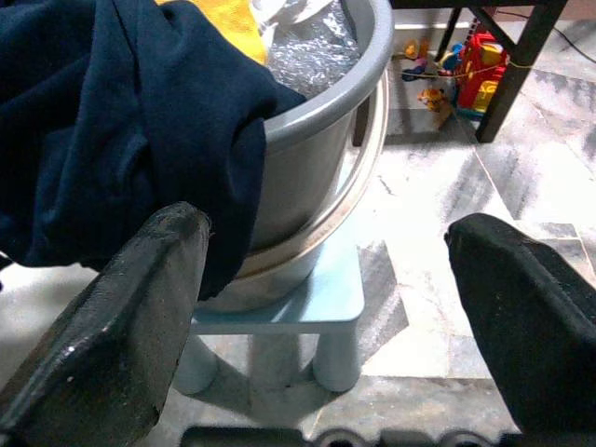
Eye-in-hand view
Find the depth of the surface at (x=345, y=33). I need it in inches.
12.8 in, roughly.
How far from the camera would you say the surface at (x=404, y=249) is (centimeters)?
It's 84.3 cm away.
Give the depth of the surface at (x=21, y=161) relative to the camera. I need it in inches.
Close to 6.7 in.
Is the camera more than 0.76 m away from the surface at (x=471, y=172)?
Yes.
